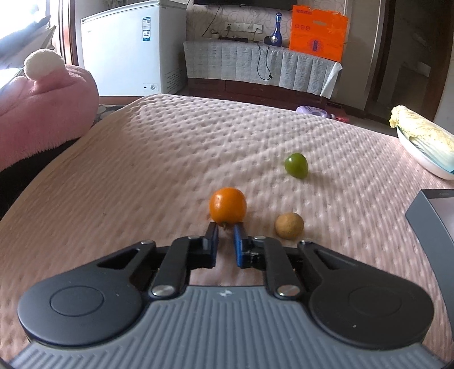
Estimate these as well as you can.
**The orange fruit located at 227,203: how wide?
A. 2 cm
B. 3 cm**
B.

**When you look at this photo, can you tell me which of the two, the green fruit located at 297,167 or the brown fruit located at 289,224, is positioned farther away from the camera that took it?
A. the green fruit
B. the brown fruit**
A.

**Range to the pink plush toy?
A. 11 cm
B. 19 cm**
B.

